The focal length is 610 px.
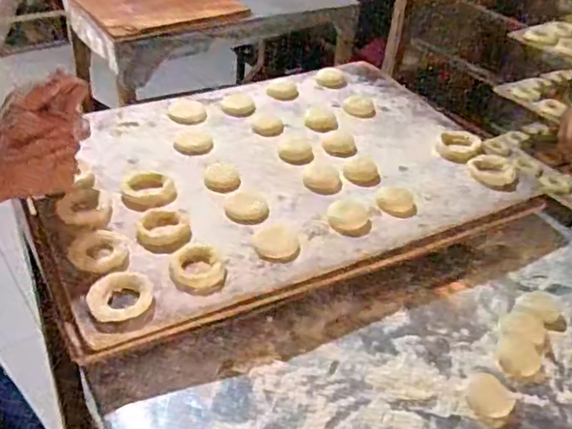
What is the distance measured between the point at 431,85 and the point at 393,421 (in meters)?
1.53

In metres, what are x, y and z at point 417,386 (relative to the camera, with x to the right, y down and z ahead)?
(0.127, 0.167, 0.591)

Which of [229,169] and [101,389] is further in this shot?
[229,169]

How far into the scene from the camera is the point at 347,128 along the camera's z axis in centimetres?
85.0

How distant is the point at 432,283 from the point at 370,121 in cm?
28.1

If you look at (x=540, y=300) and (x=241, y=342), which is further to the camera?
(x=540, y=300)

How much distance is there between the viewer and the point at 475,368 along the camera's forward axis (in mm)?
616

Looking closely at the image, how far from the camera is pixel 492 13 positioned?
177.7cm

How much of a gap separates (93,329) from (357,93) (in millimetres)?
538

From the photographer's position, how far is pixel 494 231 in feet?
2.41

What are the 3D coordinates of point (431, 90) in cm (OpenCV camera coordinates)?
(45.8, -39.2, 193.1)

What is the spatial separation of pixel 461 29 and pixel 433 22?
8.7 centimetres

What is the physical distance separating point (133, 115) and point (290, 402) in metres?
0.48

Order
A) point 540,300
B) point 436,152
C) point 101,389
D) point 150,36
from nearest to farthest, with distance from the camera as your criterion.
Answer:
1. point 101,389
2. point 540,300
3. point 436,152
4. point 150,36

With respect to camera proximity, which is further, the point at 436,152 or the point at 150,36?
the point at 150,36

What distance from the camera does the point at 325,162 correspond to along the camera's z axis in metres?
0.78

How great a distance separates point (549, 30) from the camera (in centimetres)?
154.9

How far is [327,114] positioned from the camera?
0.86 metres

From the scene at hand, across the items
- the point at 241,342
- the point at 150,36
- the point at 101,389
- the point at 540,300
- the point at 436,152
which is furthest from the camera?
the point at 150,36

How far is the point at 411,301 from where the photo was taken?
2.224ft

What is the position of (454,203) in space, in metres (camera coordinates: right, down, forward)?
(0.199, -0.013, 0.724)

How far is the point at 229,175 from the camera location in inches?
29.40

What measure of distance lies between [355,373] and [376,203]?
212mm
